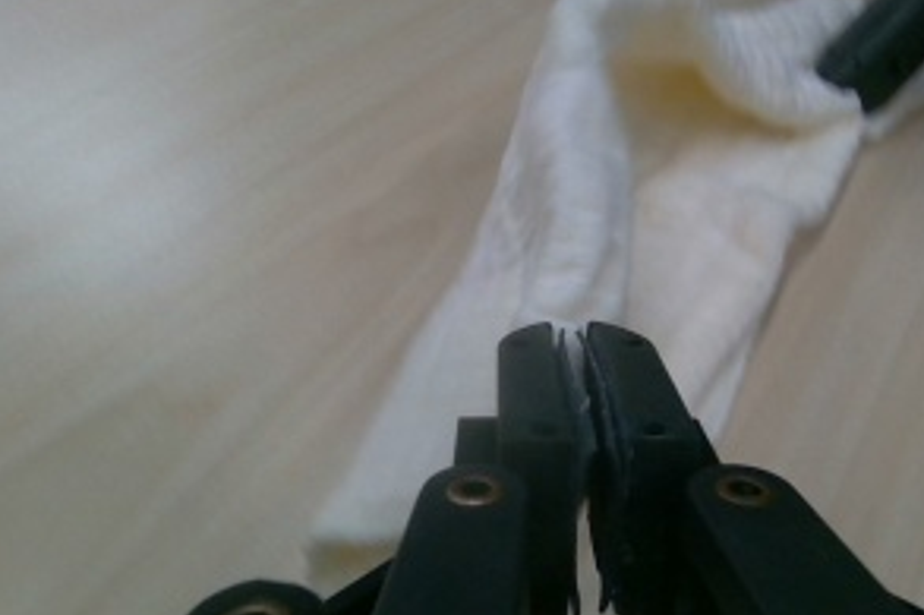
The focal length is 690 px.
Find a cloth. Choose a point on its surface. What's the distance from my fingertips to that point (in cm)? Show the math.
Where the fingertips would meet: at (563, 383), depth ≈ 11.4 cm
Cloth: at (682, 149), depth ≈ 22.6 cm
Forward = object depth - fingertip depth = 22.6 - 11.4 = 11.2 cm
Right of the fingertips ≈ 4.9 cm
Down from the fingertips ≈ -7.0 cm
Distance = √(forward² + right² + down²) = √(11.2² + 4.9² + (-7.0)²) = 14.1 cm
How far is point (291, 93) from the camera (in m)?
0.243
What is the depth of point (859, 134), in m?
0.233
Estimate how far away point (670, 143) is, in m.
0.227
